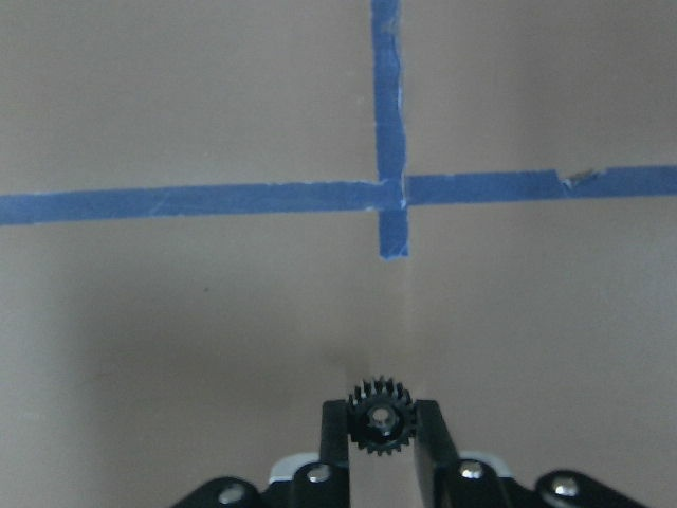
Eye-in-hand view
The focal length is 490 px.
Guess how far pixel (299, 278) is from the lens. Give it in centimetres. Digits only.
17.5

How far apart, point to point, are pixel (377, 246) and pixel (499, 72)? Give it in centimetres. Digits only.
7.1

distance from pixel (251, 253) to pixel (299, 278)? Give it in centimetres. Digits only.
1.9

